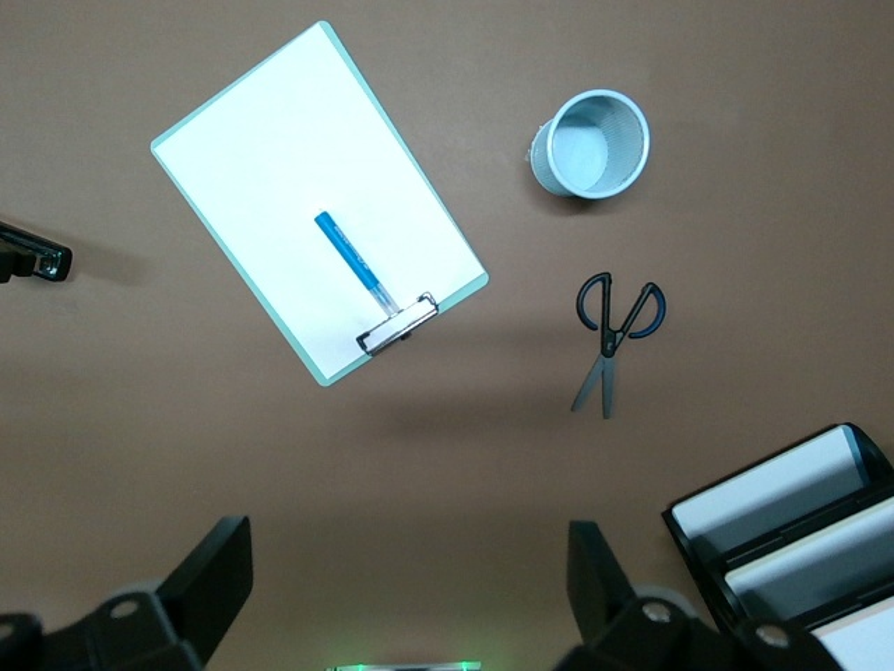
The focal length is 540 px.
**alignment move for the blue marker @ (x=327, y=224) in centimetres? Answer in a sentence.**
To aim the arm at the blue marker, jog it 11.2cm to the left and 13.0cm up.

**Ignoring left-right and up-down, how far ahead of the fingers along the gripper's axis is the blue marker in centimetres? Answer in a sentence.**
Counting only the direction the gripper points, the blue marker is ahead of the jaw tips by 41.1cm.

